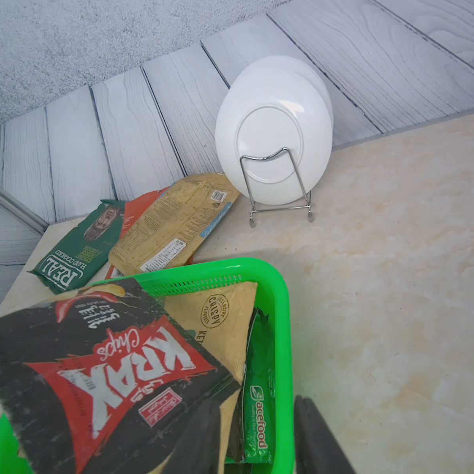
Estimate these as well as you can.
measured fingertip distance to the green basket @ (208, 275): 28.4 centimeters
